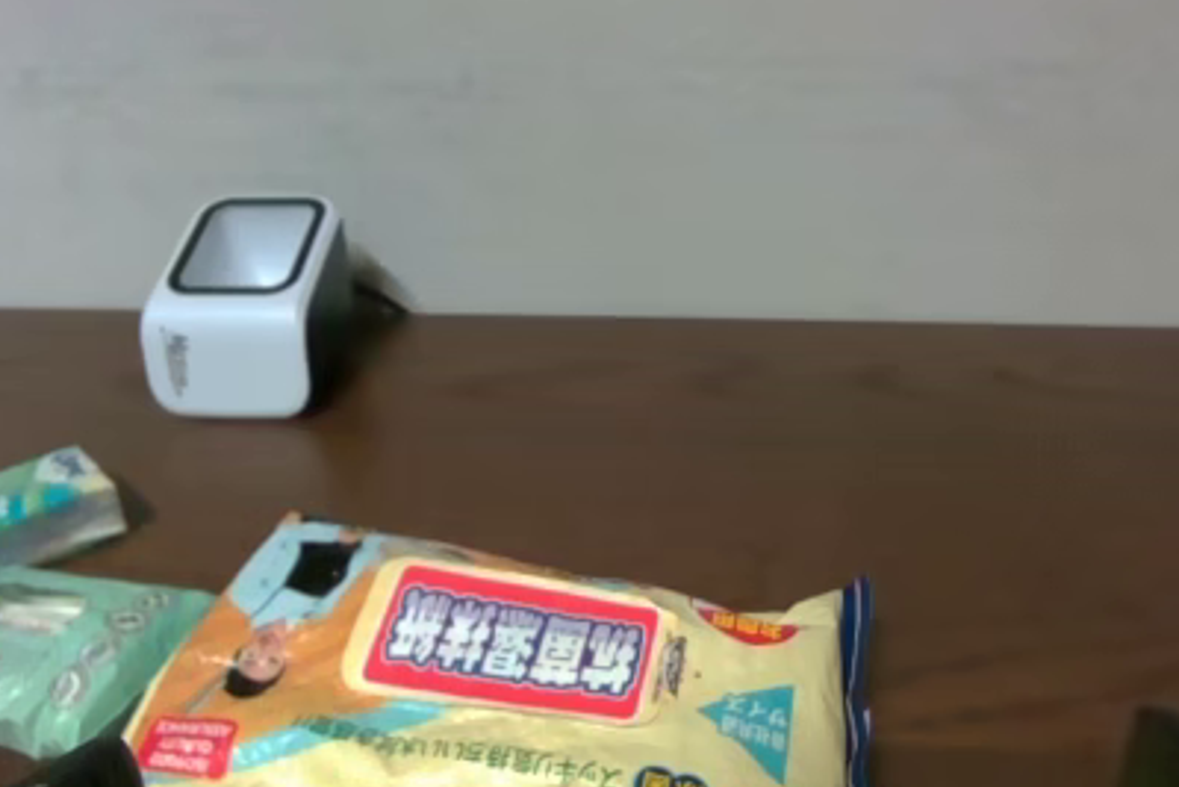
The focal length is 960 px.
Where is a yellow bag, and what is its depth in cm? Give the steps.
Pixel: (422, 691)
Edge pixels: (212, 615), (866, 782)
Span in the image = √((866 − 212)² + (782 − 615)²) = 675 px
Real span ≈ 20.0 cm
Distance = focal length × real span / span in the image = 960 × 20.0 / 675 = 28.4 cm
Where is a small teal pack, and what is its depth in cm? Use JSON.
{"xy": [16, 658], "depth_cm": 30.6}
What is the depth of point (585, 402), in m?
0.516
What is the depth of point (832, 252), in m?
0.579
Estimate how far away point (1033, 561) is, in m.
0.390
